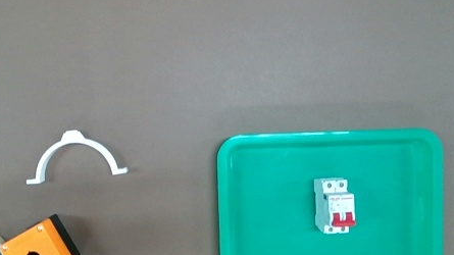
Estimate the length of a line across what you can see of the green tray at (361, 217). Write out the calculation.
Real span ≈ 33.0 cm
Endpoints: (220, 222), (442, 215)
Span in pixels = √((442 - 220)² + (222 - 215)²) = 222 px
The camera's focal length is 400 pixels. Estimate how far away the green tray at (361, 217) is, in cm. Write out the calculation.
Distance from the camera = focal length × real span / span in pixels = 400 × 33.0 / 222 = 59.5 cm
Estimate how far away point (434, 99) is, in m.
0.60
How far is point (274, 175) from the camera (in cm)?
60.6
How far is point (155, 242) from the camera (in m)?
0.61
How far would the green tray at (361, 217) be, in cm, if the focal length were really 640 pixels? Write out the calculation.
Distance from the camera = focal length × real span / span in pixels = 640 × 33.0 / 222 = 95.1 cm
